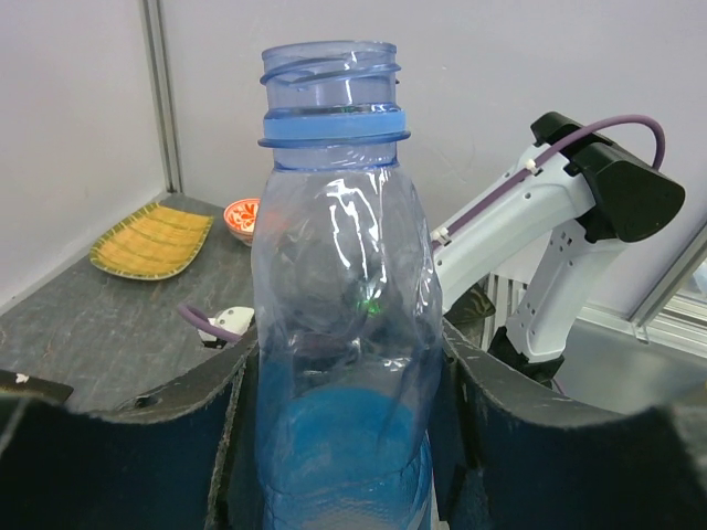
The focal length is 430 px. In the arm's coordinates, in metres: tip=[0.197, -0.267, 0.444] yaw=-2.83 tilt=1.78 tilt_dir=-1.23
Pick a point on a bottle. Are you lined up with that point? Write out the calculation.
Bottle: pixel (347, 284)
Going straight down, the gripper lands: below the picture
Gap right in the picture ≈ -0.007 m
Gap up in the picture ≈ -0.041 m, ignoring height (the point only appears above the landing spot because of the viewpoint)
Picture right, in the arm's axes = (cos(yaw), sin(yaw)) = (cos(-2.83), sin(-2.83)) = (-0.952, -0.307)
Picture up, in the arm's axes = (-sin(yaw), cos(yaw)) = (0.307, -0.952)
Move = gap right × picture right + gap up × picture up = -0.007 × (-0.952, -0.307) + (-0.041) × (0.307, -0.952) = (-0.006, 0.041) m
Goal = tip + move = (0.197, -0.267) + (-0.006, 0.041) = (0.191, -0.226) m
Length of the move = √((-0.006)² + 0.041²) = 0.041 m
Lined up (within 0.02 m)? 0.041 ≥ 0.02, so no
